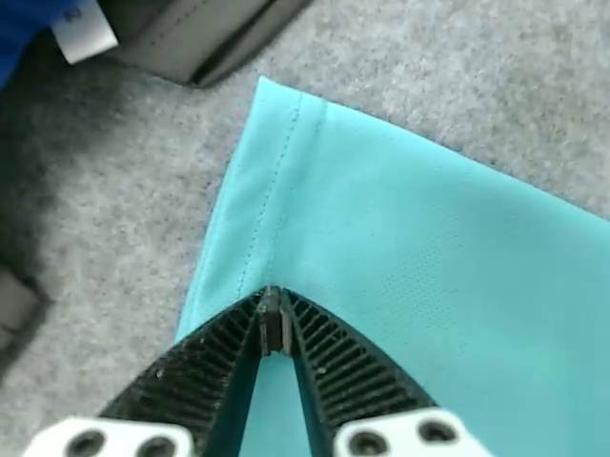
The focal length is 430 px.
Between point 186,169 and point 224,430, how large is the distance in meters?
0.071

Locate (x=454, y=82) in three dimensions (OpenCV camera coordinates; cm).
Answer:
(4.7, -4.2, 12.7)

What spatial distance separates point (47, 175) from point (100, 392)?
6.5 centimetres

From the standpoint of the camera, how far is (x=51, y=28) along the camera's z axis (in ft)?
0.360

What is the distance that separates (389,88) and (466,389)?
91mm

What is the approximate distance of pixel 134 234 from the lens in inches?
4.95

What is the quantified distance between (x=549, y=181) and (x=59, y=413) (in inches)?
6.35

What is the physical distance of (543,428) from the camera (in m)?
0.131

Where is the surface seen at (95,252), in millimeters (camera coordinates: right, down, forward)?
(-57, 8, 126)

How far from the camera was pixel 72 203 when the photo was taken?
0.124m

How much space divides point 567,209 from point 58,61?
15.3 centimetres

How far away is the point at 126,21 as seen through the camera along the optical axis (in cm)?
11.4

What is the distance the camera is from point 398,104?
4.99 inches

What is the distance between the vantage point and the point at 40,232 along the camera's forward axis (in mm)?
124

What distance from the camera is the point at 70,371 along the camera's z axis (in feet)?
0.418

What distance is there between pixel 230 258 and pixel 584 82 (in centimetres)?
11.8

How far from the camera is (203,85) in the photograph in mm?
122

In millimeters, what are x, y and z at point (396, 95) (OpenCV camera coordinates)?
(30, -38, 127)
